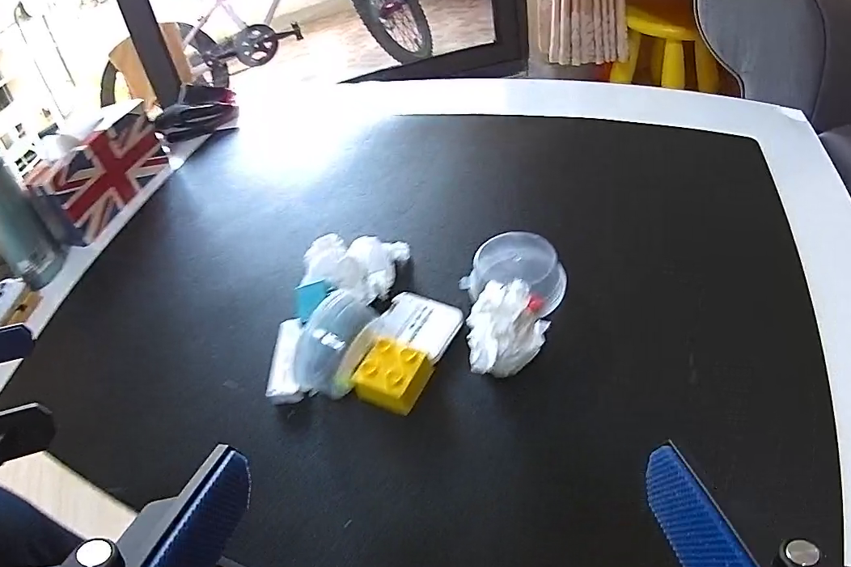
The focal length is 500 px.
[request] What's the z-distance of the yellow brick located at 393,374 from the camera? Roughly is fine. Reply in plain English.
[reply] Around 26 centimeters.
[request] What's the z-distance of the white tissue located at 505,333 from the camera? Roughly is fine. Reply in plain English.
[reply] Around 25 centimeters.
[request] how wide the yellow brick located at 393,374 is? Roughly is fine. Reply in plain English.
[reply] The yellow brick located at 393,374: about 4 centimeters.
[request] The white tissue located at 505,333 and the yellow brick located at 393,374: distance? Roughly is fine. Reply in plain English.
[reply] It's about 6 centimeters.
